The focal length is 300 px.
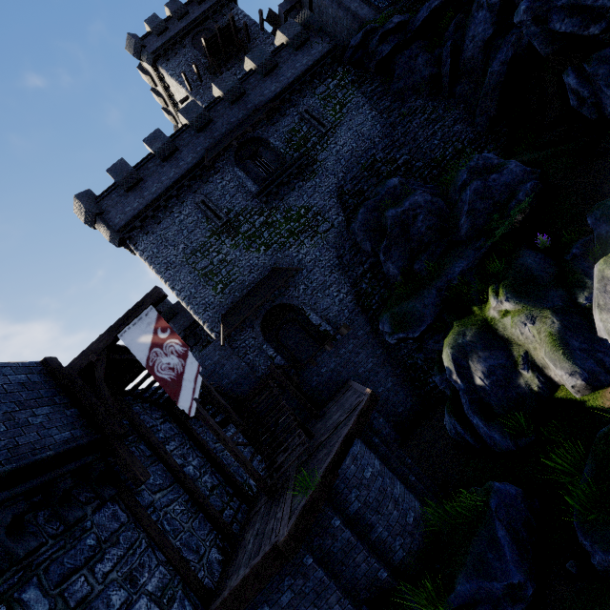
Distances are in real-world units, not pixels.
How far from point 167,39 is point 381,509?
39.1 metres

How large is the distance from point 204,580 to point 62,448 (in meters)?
4.49

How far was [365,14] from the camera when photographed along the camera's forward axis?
71.1 feet

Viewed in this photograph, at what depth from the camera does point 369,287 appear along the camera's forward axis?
17.7m

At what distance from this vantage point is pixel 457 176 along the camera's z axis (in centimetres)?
1528

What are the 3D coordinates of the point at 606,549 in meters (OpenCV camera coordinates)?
(4.66, 3.78, 4.71)

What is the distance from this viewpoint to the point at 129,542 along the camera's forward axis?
6438 millimetres

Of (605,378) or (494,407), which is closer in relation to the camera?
(605,378)

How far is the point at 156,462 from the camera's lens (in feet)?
29.7

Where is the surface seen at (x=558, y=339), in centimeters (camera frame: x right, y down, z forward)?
(705, 97, 849)

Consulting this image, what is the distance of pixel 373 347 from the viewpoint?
57.8ft

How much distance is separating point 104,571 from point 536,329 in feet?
39.6

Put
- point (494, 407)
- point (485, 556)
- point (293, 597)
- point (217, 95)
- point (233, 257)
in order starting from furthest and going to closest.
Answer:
point (217, 95) → point (233, 257) → point (494, 407) → point (293, 597) → point (485, 556)

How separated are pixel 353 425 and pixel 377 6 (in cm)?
2855

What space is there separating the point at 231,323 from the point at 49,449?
38.5ft

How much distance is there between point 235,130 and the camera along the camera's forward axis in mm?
19750

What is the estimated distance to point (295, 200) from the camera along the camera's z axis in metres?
19.5

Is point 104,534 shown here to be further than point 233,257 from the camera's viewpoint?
No

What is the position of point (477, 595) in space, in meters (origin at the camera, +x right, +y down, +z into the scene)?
(3.22, 5.40, 5.67)

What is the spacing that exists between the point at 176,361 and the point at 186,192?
15812 mm

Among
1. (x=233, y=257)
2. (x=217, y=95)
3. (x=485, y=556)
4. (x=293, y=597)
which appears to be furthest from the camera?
(x=217, y=95)

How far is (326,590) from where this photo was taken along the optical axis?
6.74 m
